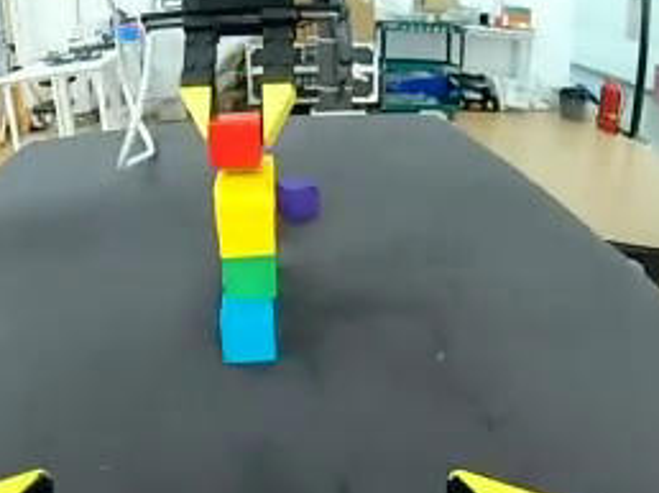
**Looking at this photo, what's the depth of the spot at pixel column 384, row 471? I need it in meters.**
That's 0.234 m.

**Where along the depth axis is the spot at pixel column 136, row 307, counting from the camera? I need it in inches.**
About 13.9 in.

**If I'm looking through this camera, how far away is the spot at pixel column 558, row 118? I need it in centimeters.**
Somewhere near 443.2 cm.

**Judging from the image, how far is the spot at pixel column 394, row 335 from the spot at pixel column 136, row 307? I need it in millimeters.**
It comes to 175 mm.

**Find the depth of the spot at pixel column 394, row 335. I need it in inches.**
Depth: 13.1 in.

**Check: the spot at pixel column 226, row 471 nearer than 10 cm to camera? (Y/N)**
N

